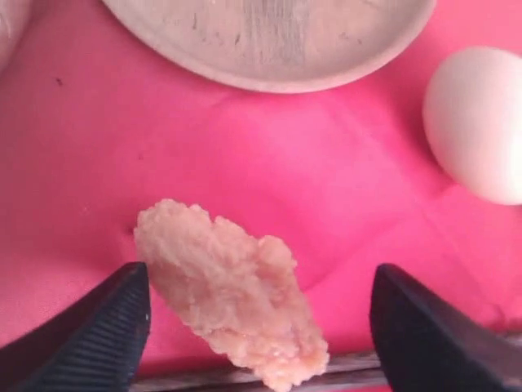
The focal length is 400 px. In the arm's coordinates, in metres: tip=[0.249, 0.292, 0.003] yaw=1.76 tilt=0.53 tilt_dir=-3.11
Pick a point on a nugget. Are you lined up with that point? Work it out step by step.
Nugget: at (229, 295)
Where the gripper would land: (264, 292)
Gap right in the picture ≈ -0.010 m
Gap up in the picture ≈ 0.000 m
Picture right, in the arm's axes = (cos(yaw), sin(yaw)) = (cos(1.76), sin(1.76)) = (-0.188, 0.982)
Picture up, in the arm's axes = (-sin(yaw), cos(yaw)) = (-0.982, -0.188)
Move = gap right · picture right + gap up · picture up = -0.010 · (-0.188, 0.982) + 0.000 · (-0.982, -0.188) = (0.002, -0.010) m
Goal = tip + move = (0.249, 0.292) + (0.002, -0.010) = (0.251, 0.282) m
Distance to move = √(0.002² + (-0.010)²) = 0.010 m
Lined up (within 0.02 m)? 0.010 < 0.02, so yes
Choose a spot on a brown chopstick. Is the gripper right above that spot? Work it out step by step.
Brown chopstick: at (186, 378)
Where the gripper would land: (264, 292)
Gap right in the picture ≈ -0.022 m
Gap up in the picture ≈ -0.028 m
Picture right, in the arm's axes = (cos(yaw), sin(yaw)) = (cos(1.76), sin(1.76)) = (-0.188, 0.982)
Picture up, in the arm's axes = (-sin(yaw), cos(yaw)) = (-0.982, -0.188)
Move = gap right · picture right + gap up · picture up = -0.022 · (-0.188, 0.982) + (-0.028) · (-0.982, -0.188) = (0.032, -0.016) m
Goal = tip + move = (0.249, 0.292) + (0.032, -0.016) = (0.281, 0.276) m
Distance to move = √(0.032² + (-0.016)²) = 0.036 m
Lined up (within 0.02 m)? 0.036 ≥ 0.02, so no
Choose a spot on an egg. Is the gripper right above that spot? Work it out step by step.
Egg: at (477, 122)
Where the gripper would land: (264, 292)
Gap right in the picture ≈ 0.070 m
Gap up in the picture ≈ 0.055 m
Picture right, in the arm's axes = (cos(yaw), sin(yaw)) = (cos(1.76), sin(1.76)) = (-0.188, 0.982)
Picture up, in the arm's axes = (-sin(yaw), cos(yaw)) = (-0.982, -0.188)
Move = gap right · picture right + gap up · picture up = 0.070 · (-0.188, 0.982) + 0.055 · (-0.982, -0.188) = (-0.067, 0.058) m
Goal = tip + move = (0.249, 0.292) + (-0.067, 0.058) = (0.182, 0.350) m
Distance to move = √((-0.067)² + 0.058²) = 0.089 m
Lined up (within 0.02 m)? 0.089 ≥ 0.02, so no
